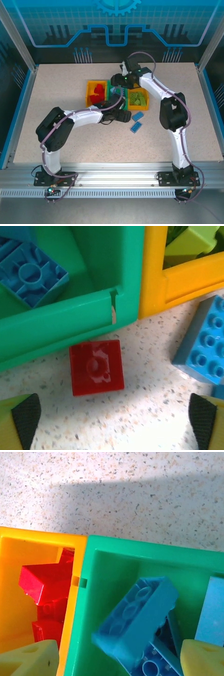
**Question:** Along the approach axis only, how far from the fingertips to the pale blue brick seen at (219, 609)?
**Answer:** 4.5 cm

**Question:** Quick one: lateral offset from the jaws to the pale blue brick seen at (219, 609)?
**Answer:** Right by 7.0 cm

